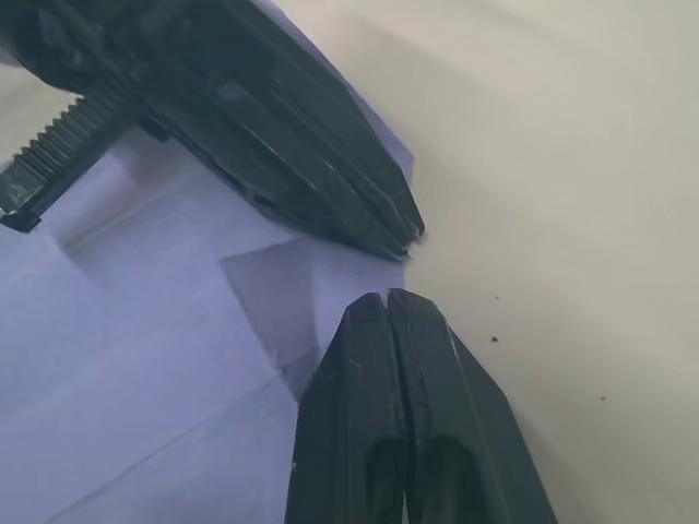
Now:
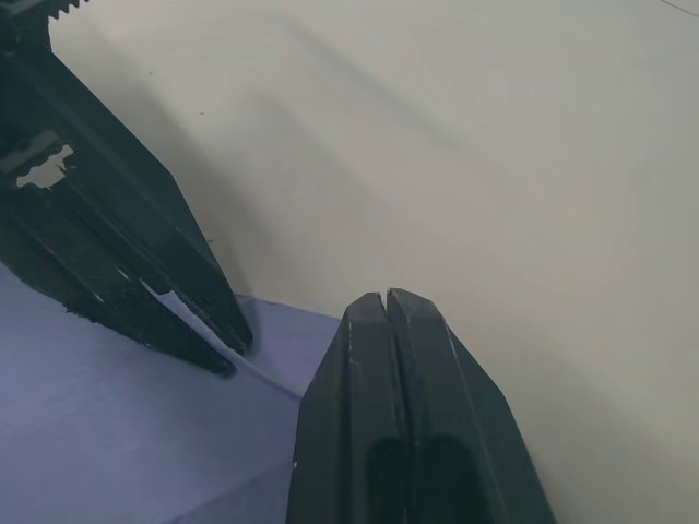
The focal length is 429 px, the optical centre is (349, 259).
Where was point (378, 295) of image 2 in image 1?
on the gripper
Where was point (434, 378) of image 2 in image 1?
on the gripper
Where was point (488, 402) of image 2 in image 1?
on the gripper
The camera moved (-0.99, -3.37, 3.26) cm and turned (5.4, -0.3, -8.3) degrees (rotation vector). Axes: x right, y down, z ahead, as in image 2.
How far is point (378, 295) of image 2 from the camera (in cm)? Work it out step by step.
Match in image 1: it moves with the camera, so can't triangulate
Depth ~ 9.2 cm
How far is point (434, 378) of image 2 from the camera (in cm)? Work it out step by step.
Match in image 1: it moves with the camera, so can't triangulate
Depth ~ 6.5 cm
